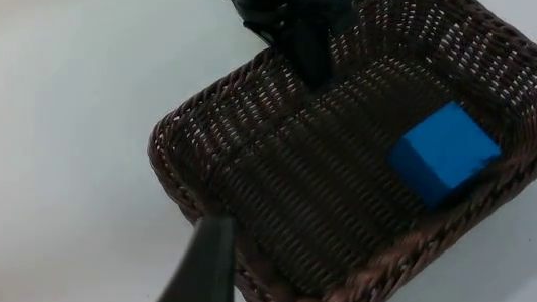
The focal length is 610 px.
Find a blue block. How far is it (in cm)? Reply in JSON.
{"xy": [445, 154], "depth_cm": 44.6}
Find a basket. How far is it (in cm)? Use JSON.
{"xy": [194, 186], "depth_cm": 44.5}
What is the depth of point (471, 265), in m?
0.465
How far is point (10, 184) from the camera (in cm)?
50.5
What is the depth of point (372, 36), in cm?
53.0
